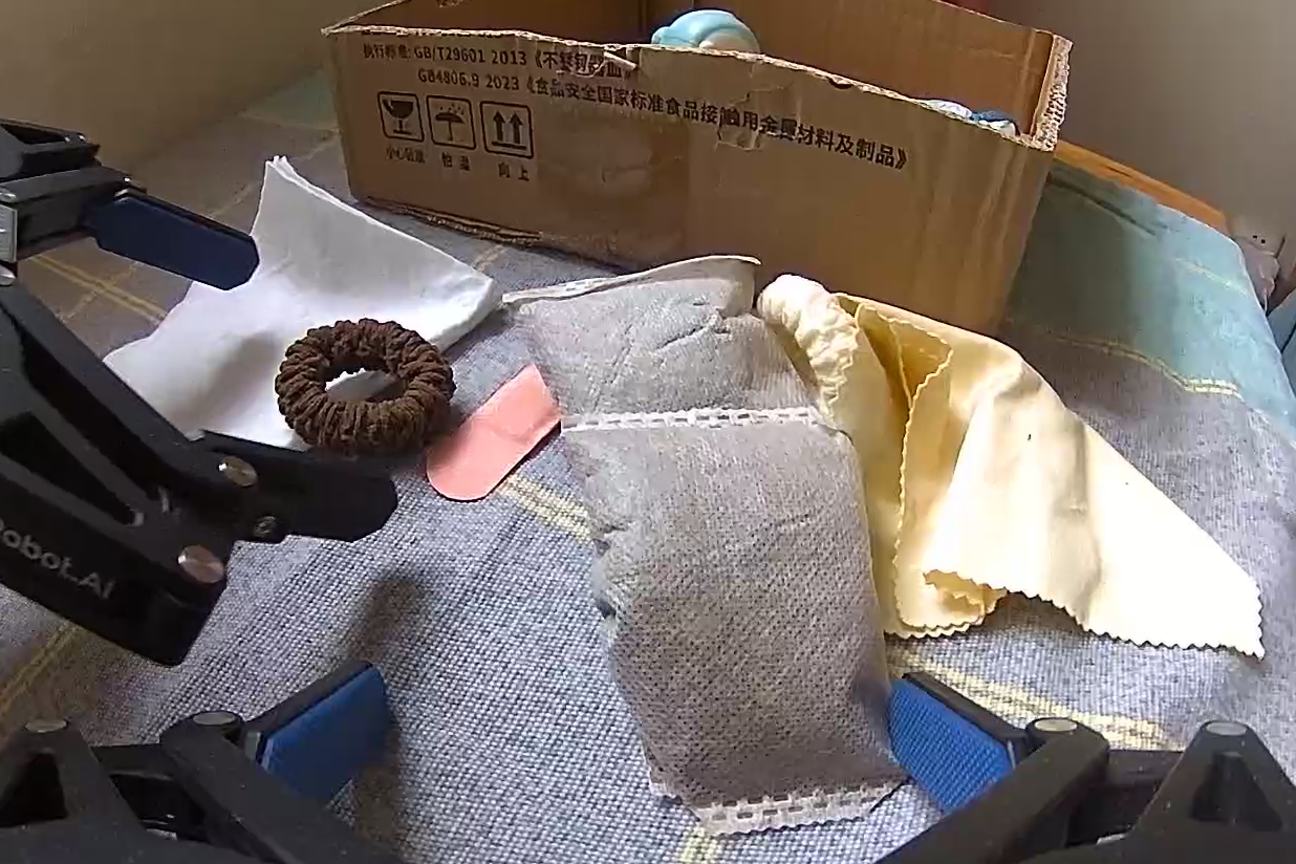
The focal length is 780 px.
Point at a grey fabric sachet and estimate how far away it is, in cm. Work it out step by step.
Pixel: (721, 496)
Edge pixels: (593, 580), (862, 506)
Size in pixels = √((862 - 593)² + (580 - 506)²) = 279 px
Actual size ≈ 5.5 cm
Distance = focal length · actual size / size in pixels = 780 · 5.5 / 279 = 15.4 cm
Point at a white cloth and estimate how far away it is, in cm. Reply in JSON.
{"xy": [203, 368], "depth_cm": 21.6}
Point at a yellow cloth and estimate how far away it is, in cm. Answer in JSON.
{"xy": [990, 491], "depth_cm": 17.8}
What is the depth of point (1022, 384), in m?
0.19
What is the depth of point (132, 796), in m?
0.07
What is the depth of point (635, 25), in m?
0.42
